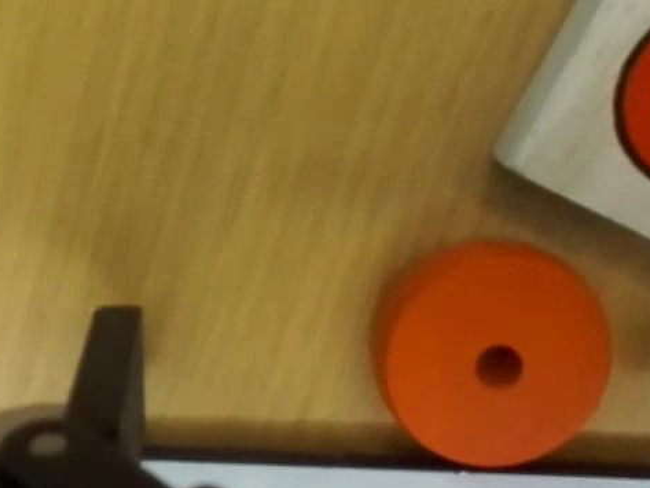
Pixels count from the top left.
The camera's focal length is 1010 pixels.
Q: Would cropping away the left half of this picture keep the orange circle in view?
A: yes
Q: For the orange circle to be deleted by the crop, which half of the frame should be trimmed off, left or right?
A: right
